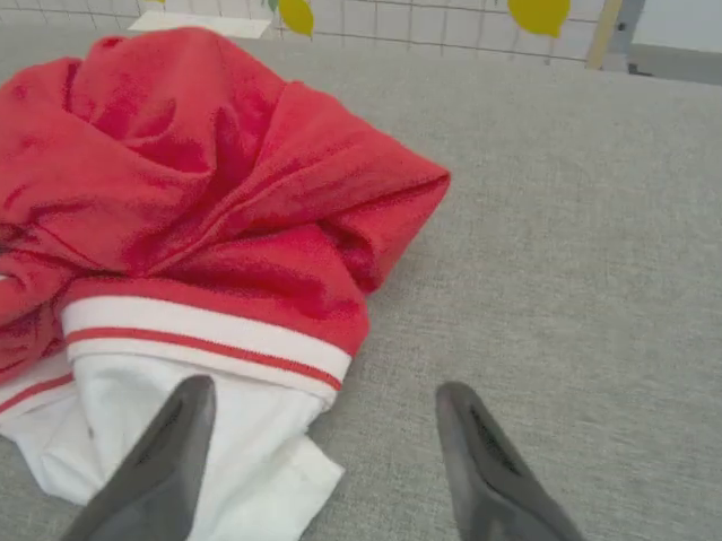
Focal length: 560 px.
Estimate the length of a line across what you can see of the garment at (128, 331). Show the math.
True size ≈ 15.0 cm
Endpoints: (34, 479), (290, 80)
Size in the image = sqrt((290 - 34)^2 + (479 - 80)^2) = 474 px
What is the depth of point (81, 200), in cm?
15.0
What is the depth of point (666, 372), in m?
0.18
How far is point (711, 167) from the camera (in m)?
0.25
